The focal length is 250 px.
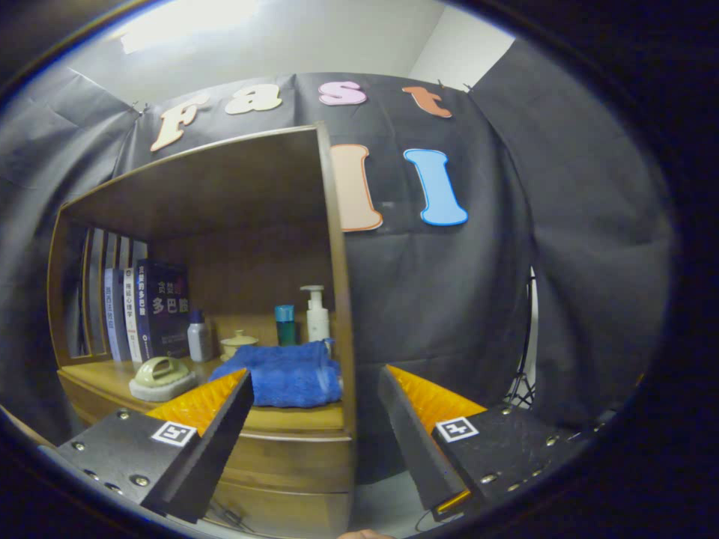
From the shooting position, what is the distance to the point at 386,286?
2.062ft

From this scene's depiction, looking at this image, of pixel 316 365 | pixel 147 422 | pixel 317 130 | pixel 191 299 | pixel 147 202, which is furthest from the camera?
pixel 191 299

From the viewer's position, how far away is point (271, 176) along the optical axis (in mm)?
348

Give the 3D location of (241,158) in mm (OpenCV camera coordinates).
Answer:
(-157, -183, 282)

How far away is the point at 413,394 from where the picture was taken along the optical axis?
4.41 inches

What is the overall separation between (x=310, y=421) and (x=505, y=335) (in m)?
0.69

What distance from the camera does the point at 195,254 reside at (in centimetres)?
54.5

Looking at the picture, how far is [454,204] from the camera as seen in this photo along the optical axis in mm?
678

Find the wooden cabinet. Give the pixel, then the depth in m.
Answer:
(282, 449), 0.171 m

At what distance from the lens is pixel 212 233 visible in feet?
1.83

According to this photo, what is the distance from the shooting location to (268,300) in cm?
54.7

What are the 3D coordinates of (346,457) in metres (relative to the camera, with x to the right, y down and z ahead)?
(-0.002, 0.220, 0.178)

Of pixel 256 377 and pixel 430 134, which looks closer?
pixel 256 377

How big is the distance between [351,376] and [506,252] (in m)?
0.71

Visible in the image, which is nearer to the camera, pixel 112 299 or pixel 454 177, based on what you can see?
pixel 112 299

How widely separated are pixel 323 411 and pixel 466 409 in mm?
219

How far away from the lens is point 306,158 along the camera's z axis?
1.027 ft

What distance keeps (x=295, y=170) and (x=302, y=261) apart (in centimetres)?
27.8
